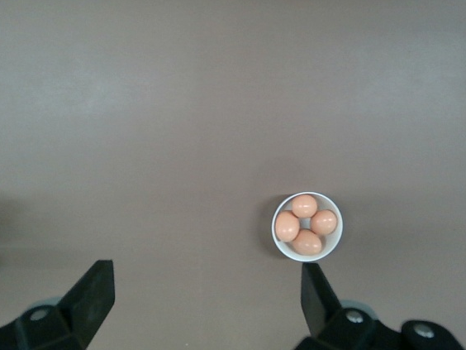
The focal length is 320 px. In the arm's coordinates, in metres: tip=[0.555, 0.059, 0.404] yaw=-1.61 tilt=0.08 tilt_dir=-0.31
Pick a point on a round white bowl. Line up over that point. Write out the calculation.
Round white bowl: pixel (335, 242)
Where the gripper would land: (218, 176)
Error right in the image ≈ 0.194 m
Error up in the image ≈ -0.108 m
Image right, in the arm's axes = (cos(yaw), sin(yaw)) = (cos(-1.61), sin(-1.61)) = (-0.039, -0.999)
Image up, in the arm's axes = (-sin(yaw), cos(yaw)) = (0.999, -0.039)
Move = error right × image right + error up × image up = 0.194 × (-0.039, -0.999) + (-0.108) × (0.999, -0.039) = (-0.115, -0.190) m
Goal = tip + move = (0.555, 0.059) + (-0.115, -0.190) = (0.440, -0.131) m
Length of the move = √((-0.115)² + (-0.190)²) = 0.222 m
Lined up to begin with (within 0.02 m)? 0.222 ≥ 0.02, so no
